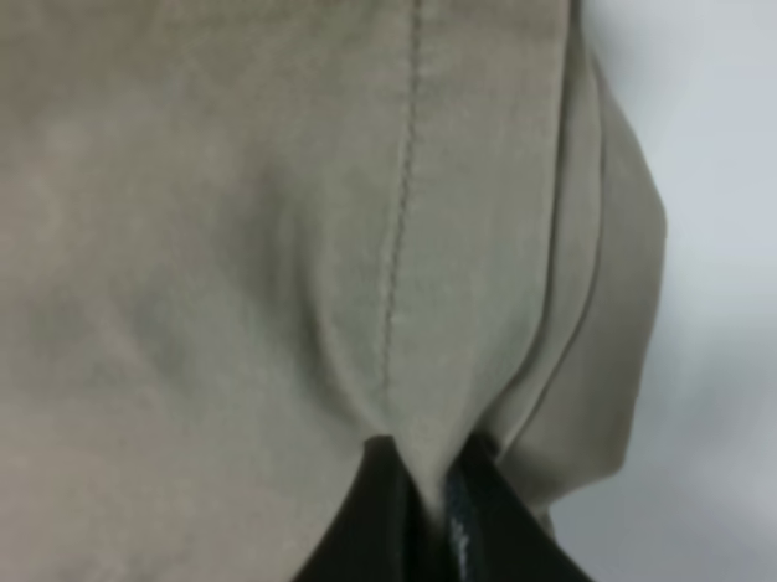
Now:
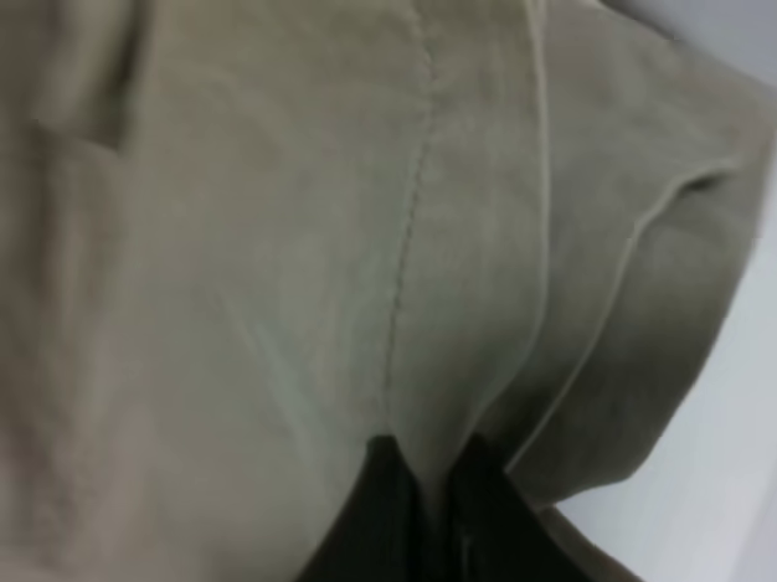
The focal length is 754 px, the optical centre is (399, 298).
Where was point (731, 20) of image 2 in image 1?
out of view
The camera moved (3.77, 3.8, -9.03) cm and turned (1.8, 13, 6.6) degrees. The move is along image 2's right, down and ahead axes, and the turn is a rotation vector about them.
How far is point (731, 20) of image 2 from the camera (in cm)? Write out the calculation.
Match in image 1: out of view, so can't triangulate
Depth ≈ 38.5 cm
